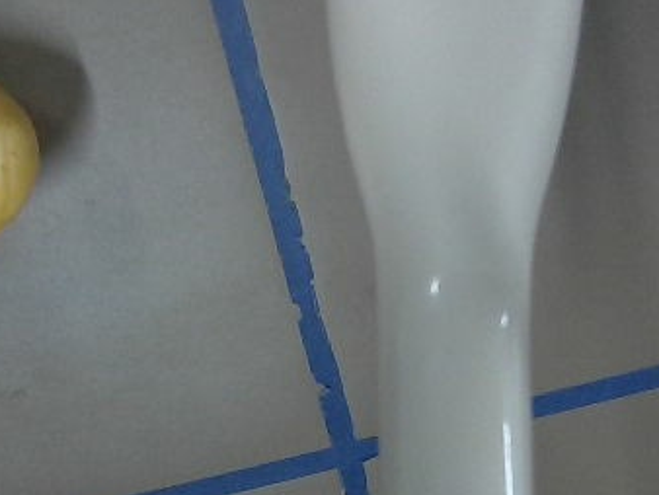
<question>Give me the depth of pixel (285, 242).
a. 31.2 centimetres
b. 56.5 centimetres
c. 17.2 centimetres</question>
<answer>a</answer>
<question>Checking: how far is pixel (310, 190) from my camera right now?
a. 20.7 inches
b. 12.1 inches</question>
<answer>b</answer>
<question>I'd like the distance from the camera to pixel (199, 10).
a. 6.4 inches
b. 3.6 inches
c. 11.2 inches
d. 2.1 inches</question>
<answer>c</answer>
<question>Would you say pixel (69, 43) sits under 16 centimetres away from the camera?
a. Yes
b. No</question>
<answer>b</answer>
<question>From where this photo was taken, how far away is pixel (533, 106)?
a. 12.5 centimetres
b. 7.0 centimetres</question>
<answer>a</answer>
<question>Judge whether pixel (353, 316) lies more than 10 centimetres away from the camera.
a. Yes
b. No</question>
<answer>a</answer>
